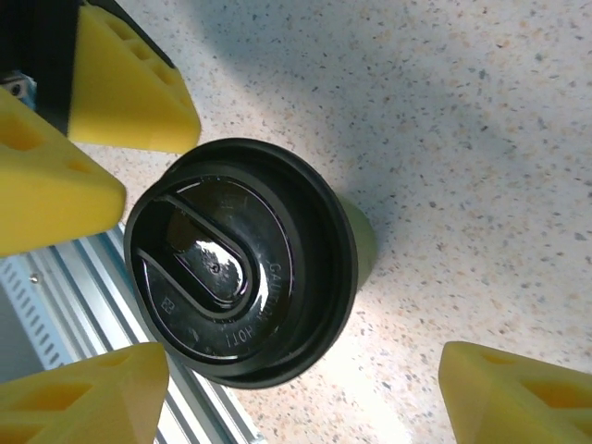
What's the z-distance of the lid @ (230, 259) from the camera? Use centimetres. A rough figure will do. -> Close to 12 centimetres.
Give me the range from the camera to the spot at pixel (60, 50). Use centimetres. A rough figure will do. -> Depth: 14 centimetres.
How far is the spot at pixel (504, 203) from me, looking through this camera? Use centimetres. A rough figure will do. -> 19 centimetres.
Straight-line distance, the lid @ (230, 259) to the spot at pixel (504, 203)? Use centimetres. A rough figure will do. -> The distance is about 15 centimetres.
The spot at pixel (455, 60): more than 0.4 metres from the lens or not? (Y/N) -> N
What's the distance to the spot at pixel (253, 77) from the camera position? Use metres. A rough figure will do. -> It's 0.25 metres away.
